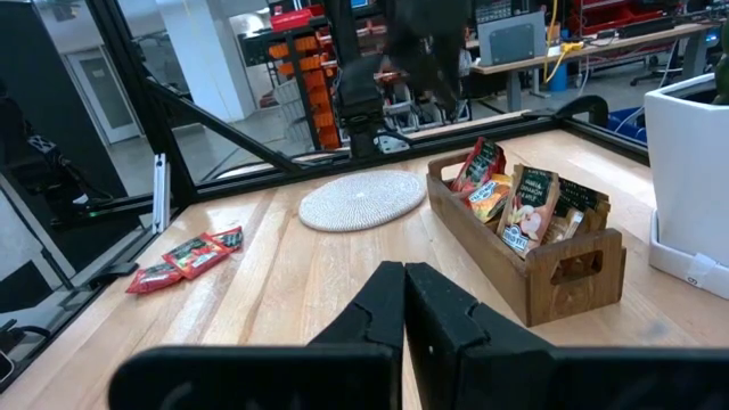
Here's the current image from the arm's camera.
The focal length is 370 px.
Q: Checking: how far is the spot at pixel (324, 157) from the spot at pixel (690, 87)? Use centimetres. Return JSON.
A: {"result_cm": 57.0}
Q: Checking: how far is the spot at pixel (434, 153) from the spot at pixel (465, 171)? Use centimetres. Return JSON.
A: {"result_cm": 27.0}
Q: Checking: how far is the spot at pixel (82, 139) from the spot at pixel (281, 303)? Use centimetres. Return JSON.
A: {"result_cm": 288.5}
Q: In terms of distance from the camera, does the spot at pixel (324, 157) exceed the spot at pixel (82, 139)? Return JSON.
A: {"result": false}
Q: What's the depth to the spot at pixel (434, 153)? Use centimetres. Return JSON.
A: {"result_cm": 71.2}
